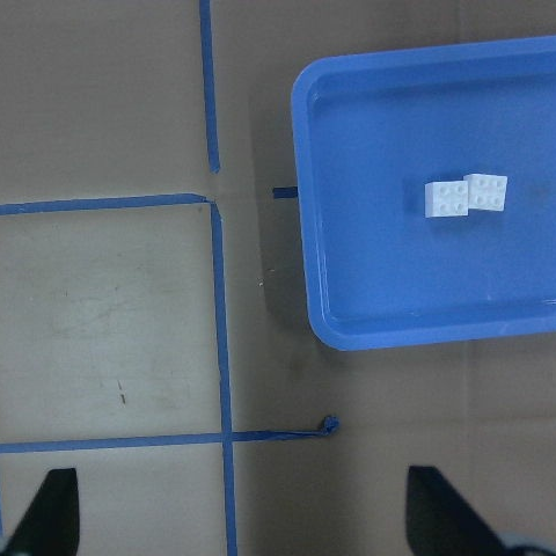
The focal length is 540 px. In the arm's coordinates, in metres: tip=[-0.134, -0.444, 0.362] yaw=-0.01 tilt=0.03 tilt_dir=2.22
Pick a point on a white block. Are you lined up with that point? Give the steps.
White block: pixel (446, 197)
Spot straight below the gripper: (223, 307)
Offset right in the picture ≈ 0.207 m
Offset up in the picture ≈ 0.104 m
Picture right, in the arm's axes = (cos(yaw), sin(yaw)) = (cos(-0.01), sin(-0.01)) = (1.000, -0.010)
Picture up, in the arm's axes = (-sin(yaw), cos(yaw)) = (0.010, 1.000)
Move = offset right × picture right + offset up × picture up = 0.207 × (1.000, -0.010) + 0.104 × (0.010, 1.000) = (0.208, 0.102) m
Goal = tip + move = (-0.134, -0.444) + (0.208, 0.102) = (0.074, -0.342) m
Length of the move = √(0.208² + 0.102²) = 0.232 m
Lined up (within 0.02 m)? 0.232 ≥ 0.02, so no
